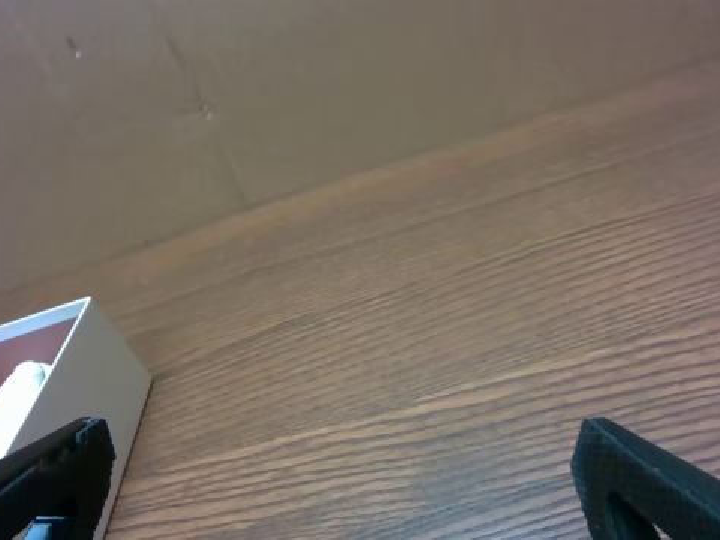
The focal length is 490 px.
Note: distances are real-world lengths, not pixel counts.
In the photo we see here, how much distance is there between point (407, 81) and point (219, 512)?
1.567ft

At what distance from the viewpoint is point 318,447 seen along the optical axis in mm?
299

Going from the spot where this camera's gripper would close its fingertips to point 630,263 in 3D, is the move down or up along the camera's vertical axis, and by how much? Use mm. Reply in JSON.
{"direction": "up", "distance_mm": 39}

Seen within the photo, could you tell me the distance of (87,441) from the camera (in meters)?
0.088

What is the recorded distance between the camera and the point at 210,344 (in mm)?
416

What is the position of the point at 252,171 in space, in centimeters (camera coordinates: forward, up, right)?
(59.9, 12.2, -13.4)

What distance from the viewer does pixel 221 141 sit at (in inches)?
22.60

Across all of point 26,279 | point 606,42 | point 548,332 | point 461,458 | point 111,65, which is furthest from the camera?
point 26,279

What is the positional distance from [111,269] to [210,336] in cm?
26.3

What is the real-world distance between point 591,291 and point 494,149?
0.268 m

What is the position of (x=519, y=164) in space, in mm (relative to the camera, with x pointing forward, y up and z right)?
(517, 111, 166)

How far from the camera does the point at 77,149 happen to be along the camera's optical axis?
556mm

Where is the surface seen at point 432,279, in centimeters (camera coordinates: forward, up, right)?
(40.2, -0.8, 5.9)

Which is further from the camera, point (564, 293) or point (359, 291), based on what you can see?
point (359, 291)

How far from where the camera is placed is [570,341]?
1.025 feet

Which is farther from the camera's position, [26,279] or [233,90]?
[26,279]

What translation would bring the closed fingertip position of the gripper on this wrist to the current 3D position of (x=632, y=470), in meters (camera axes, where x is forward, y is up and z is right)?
(-0.019, 0.004, 0.047)

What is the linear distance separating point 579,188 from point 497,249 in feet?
0.362

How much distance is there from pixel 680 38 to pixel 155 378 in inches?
26.56

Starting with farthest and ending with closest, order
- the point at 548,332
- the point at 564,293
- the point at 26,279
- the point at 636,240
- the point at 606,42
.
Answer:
the point at 26,279, the point at 606,42, the point at 636,240, the point at 564,293, the point at 548,332

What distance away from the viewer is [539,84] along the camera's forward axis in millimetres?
586

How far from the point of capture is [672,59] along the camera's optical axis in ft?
1.931

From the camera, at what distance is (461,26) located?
539 millimetres

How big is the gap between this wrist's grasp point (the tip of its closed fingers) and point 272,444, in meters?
0.236

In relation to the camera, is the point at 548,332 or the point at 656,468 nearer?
the point at 656,468

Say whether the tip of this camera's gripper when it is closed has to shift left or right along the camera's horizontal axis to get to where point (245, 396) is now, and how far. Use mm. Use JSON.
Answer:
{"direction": "left", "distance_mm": 80}

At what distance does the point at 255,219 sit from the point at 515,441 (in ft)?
1.376
